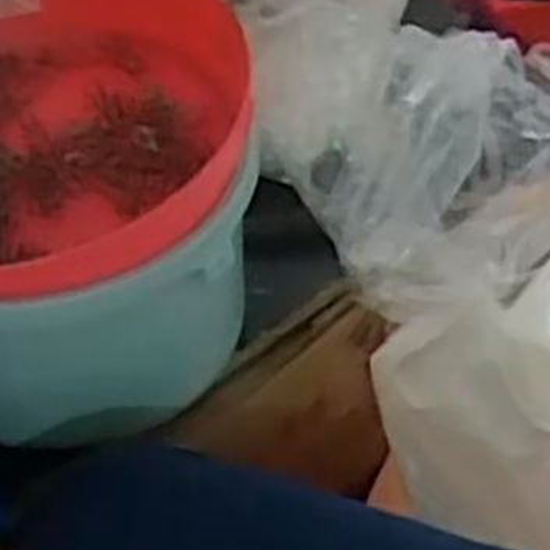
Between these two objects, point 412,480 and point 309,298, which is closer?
point 412,480

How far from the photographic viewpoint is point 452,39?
681mm

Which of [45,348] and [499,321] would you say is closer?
[45,348]

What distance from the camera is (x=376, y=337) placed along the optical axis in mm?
725

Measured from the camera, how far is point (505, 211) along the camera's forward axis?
0.76m

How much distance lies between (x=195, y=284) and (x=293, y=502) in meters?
0.12

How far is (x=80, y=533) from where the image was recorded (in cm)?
53.1

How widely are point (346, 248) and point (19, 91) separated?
20.3 centimetres

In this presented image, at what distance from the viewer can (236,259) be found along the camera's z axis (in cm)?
58.4

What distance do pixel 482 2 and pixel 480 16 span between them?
0.01 m

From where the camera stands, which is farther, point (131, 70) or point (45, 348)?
point (131, 70)

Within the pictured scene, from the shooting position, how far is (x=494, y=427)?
0.64 metres

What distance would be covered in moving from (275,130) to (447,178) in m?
0.19

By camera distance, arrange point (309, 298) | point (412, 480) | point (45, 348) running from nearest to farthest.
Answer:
point (45, 348) → point (412, 480) → point (309, 298)

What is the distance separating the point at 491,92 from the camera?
0.69 m

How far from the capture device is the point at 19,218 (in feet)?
1.91

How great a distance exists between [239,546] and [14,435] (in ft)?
0.53

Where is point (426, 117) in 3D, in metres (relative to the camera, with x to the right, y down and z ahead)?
(0.078, -0.080, 0.615)

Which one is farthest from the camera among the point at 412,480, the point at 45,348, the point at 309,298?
the point at 309,298

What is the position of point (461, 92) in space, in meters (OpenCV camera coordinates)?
(0.105, -0.101, 0.667)

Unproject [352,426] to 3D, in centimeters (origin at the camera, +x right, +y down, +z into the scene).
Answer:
(5.0, 9.7, 74.3)

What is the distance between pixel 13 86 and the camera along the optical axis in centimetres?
65.4

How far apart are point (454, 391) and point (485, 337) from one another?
3.8 centimetres
